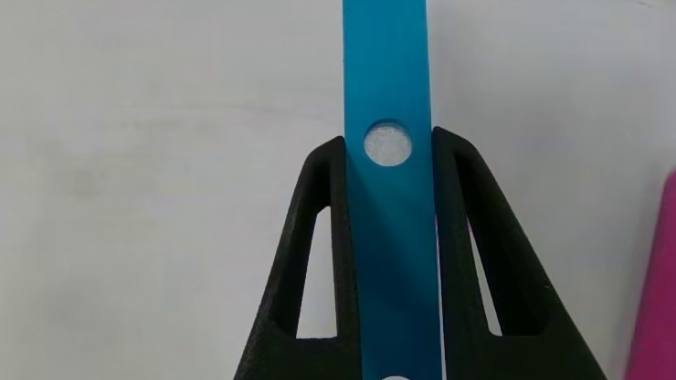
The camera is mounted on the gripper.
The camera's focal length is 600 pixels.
Q1. Estimate depth: the blue strip at pixel (389, 73). (Unit: inches) Round it.
A1. 5 inches.

Q2. What is the depth value of the spot at pixel (149, 207)? (Unit: inches) Round it.
A2. 9 inches.

Q3. What distance separates the spot at pixel (0, 84) from the camera? (Unit: inches) Round it.
A3. 10 inches.

Q4. From where this photo was taken, how far away is the spot at pixel (536, 174)? (Unit: inches) Round it.
A4. 9 inches.

Q5. Check which of the spot at pixel (595, 321) and the spot at pixel (279, 58) is farther from the camera.
A5. The spot at pixel (279, 58).

Q6. which is deeper the spot at pixel (188, 9) or the spot at pixel (579, 181)
A6. The spot at pixel (188, 9).

